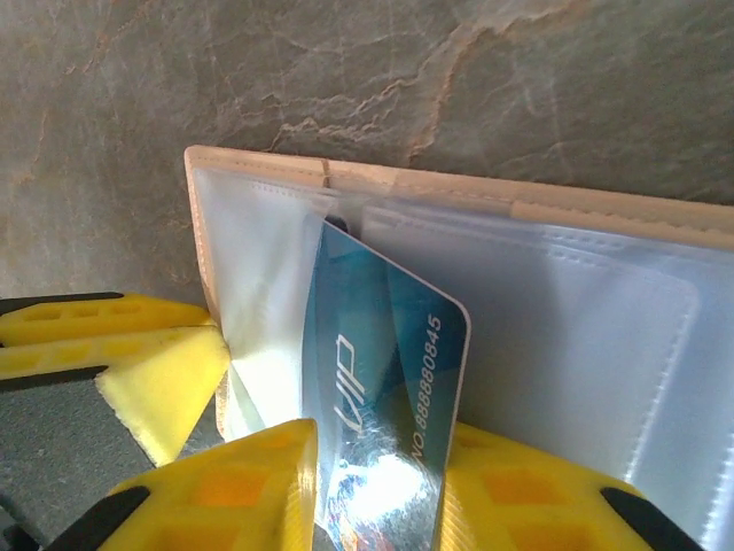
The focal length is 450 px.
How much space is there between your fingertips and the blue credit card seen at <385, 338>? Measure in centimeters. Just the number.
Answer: 2.7
